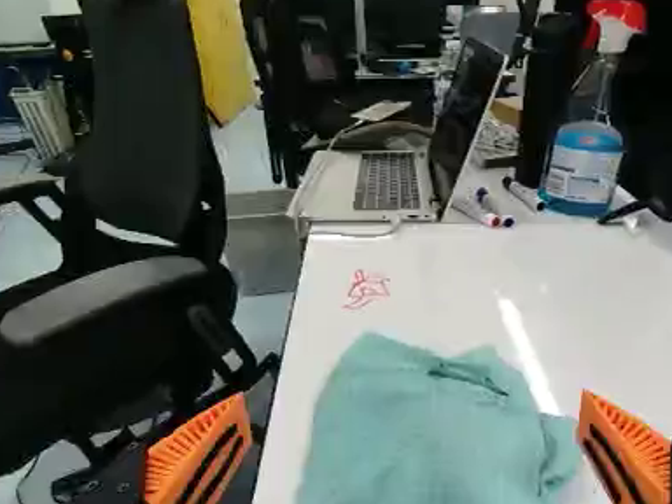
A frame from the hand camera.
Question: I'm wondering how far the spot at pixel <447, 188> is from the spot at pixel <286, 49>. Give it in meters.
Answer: 0.925

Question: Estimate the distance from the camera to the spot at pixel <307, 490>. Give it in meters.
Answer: 0.250

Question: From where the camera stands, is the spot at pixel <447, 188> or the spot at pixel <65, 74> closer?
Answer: spot at pixel <447, 188>

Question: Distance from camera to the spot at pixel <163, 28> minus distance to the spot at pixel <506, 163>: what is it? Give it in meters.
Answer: -0.171

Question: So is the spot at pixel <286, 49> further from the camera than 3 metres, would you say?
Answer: No.

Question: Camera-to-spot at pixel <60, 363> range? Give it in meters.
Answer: 0.750

